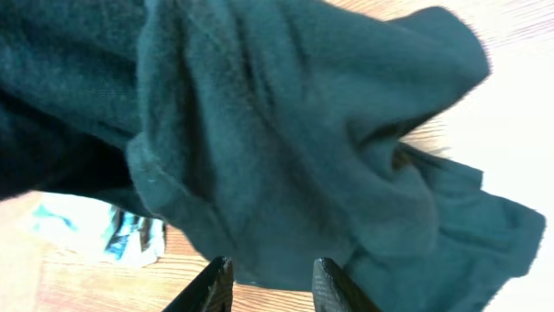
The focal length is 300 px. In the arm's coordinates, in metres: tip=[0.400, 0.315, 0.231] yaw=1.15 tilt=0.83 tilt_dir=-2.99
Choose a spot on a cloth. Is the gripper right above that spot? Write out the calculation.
Cloth: pixel (116, 237)
Going straight down, the gripper lands at: (395, 248)
Gap right in the picture: about -0.357 m
Gap up in the picture: about 0.009 m
Picture right, in the arm's axes = (cos(yaw), sin(yaw)) = (cos(1.15), sin(1.15)) = (0.408, 0.913)
Picture up, in the arm's axes = (-sin(yaw), cos(yaw)) = (-0.913, 0.408)
Move = gap right * picture right + gap up * picture up = -0.357 * (0.408, 0.913) + 0.009 * (-0.913, 0.408) = (-0.154, -0.322) m
Goal = tip + move = (0.400, 0.315) + (-0.154, -0.322) = (0.246, -0.007) m
Distance to move = sqrt((-0.154)^2 + (-0.322)^2) = 0.357 m
Lined up (within 0.02 m)? 0.357 >= 0.02, so no
